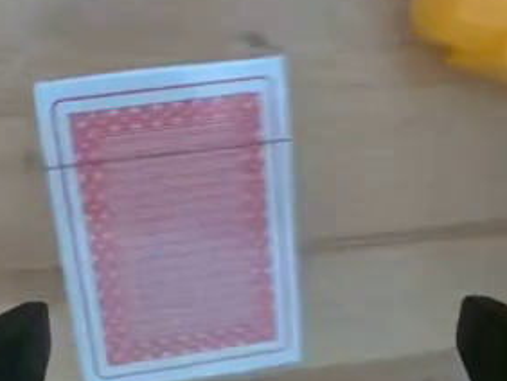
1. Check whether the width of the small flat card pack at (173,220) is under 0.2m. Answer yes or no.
yes
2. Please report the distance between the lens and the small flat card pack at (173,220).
approx. 7.3in
